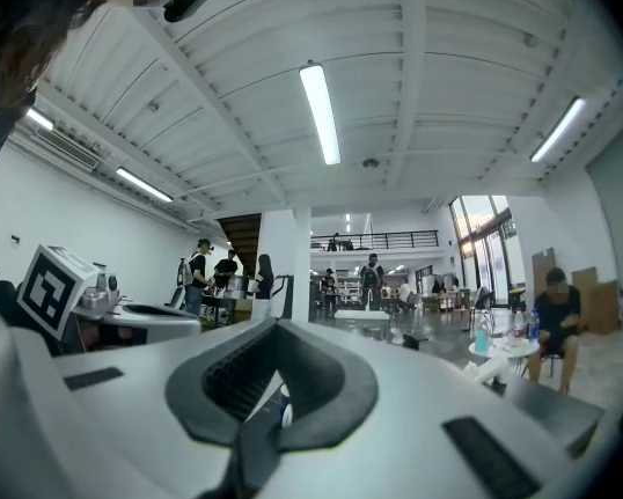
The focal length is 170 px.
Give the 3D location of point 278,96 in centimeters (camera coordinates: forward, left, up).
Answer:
(136.3, 28.1, 153.1)

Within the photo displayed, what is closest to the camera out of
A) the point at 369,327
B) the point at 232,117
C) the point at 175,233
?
the point at 232,117

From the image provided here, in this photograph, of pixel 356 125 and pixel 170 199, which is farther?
pixel 170 199

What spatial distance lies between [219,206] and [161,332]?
4.032 meters

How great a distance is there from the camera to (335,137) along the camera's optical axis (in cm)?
158.2

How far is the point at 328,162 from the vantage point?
1948mm

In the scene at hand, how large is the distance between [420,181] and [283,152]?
7.797ft

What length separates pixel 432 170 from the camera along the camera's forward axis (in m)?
2.438

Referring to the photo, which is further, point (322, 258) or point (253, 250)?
point (322, 258)

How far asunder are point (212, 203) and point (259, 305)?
2458 millimetres

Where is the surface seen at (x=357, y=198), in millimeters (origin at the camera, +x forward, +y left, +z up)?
(2927, -799, 863)

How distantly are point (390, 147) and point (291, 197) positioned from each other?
183.7cm

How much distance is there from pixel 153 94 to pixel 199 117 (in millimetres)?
604

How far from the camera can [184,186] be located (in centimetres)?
260.3

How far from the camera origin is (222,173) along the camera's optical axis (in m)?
2.493

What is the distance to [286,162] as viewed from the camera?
7.788ft

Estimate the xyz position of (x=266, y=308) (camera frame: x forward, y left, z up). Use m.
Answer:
(2.620, 0.679, -0.936)

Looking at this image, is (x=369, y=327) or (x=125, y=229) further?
(x=125, y=229)

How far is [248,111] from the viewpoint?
4.895 ft

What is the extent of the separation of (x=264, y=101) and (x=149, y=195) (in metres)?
3.439

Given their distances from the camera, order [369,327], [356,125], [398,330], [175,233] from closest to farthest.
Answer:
[356,125] < [369,327] < [398,330] < [175,233]

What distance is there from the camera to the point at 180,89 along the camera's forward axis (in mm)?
1032

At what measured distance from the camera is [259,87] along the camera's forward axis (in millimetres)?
1239
